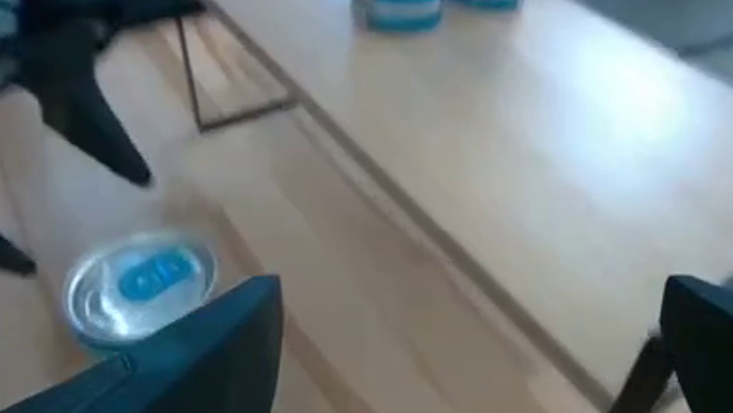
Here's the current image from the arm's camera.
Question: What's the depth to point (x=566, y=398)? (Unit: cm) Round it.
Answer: 34 centimetres.

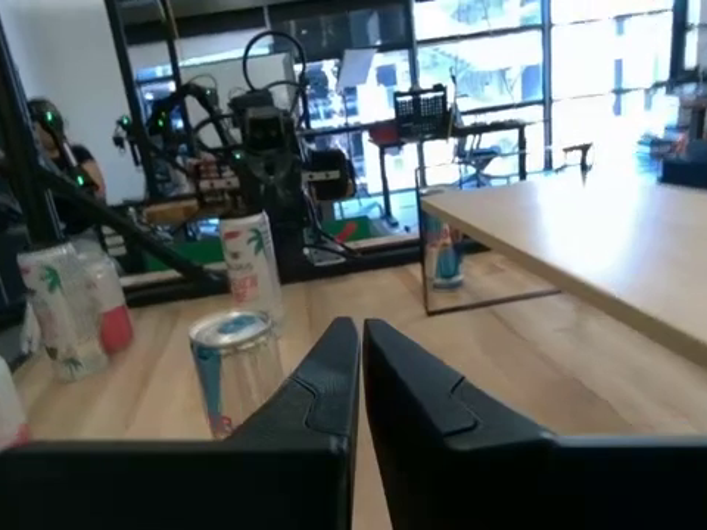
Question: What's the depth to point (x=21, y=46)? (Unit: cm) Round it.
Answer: 323 centimetres.

